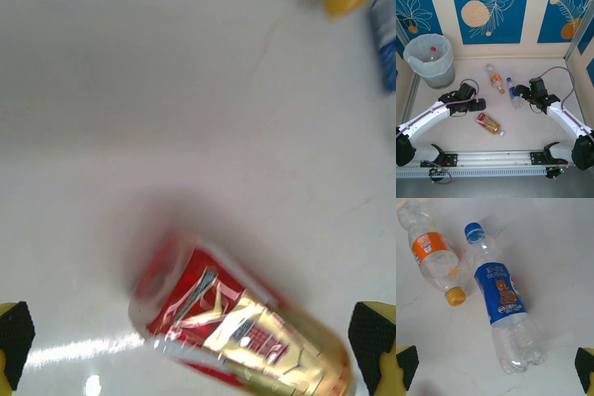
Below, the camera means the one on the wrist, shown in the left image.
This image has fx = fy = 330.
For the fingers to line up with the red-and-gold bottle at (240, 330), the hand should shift 3.0 centimetres to the right.
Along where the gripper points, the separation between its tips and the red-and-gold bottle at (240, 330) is 6.1 centimetres.
